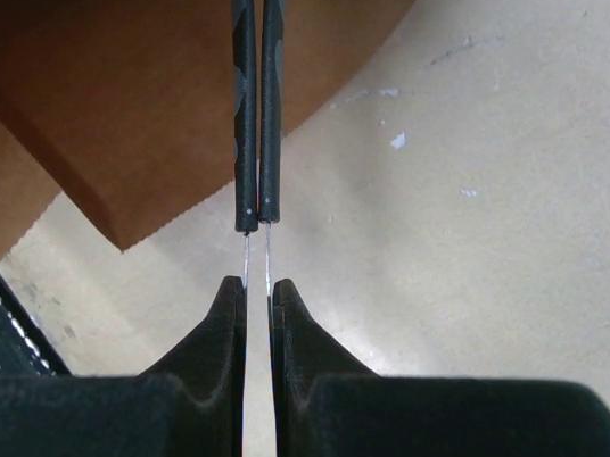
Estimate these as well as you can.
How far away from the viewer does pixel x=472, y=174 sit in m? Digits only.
0.214

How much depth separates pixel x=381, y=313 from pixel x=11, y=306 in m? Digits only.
0.062

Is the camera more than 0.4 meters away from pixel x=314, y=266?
No

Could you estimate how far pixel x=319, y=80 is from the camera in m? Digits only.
0.218

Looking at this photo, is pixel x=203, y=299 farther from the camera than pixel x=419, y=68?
Yes

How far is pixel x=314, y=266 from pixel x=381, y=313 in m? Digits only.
0.038

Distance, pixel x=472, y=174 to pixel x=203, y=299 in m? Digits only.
0.144

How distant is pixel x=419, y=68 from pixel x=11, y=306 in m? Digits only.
0.272

